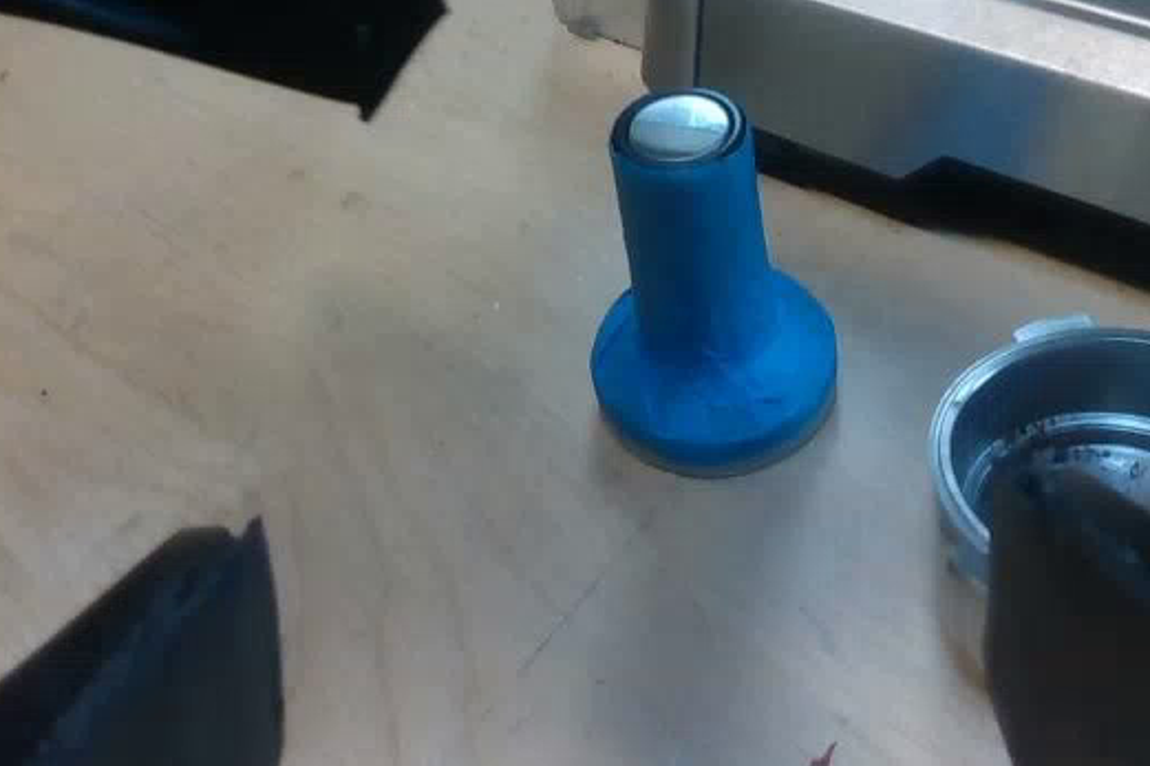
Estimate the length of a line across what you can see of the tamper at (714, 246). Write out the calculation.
Real size ≈ 7.6 cm
Endpoints: (714, 93), (714, 475)
Apparent size = 475 - 93 = 382 px
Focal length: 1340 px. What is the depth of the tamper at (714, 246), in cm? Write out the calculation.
Distance from the camera = focal length · real size / apparent size = 1340 · 7.6 / 382 = 26.7 cm
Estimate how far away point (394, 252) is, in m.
0.333
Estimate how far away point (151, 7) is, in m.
0.145
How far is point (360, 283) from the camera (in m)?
0.327
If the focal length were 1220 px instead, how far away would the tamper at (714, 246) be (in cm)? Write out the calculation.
Distance from the camera = focal length · real size / apparent size = 1220 · 7.6 / 382 = 24.3 cm
